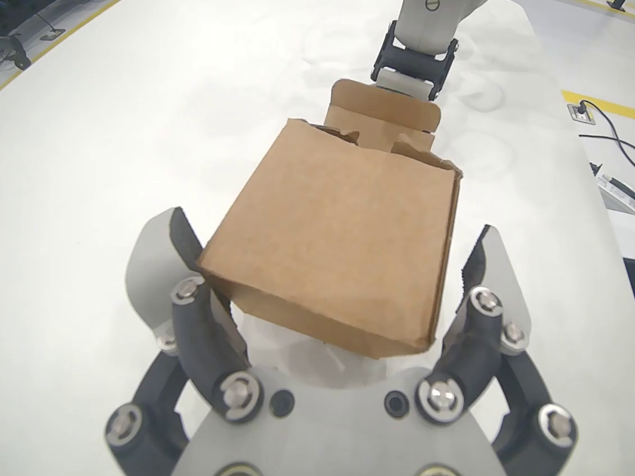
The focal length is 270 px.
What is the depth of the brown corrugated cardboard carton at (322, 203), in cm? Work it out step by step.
True span ≈ 8.1 cm
Endpoints: (249, 179), (448, 246)
Span in the image = √((448 - 249)² + (246 - 179)²) = 210 px
Depth = focal length · true span / span in the image = 270 · 8.1 / 210 = 10.4 cm
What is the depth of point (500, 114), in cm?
27.5
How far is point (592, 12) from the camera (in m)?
2.03
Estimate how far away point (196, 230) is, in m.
0.18
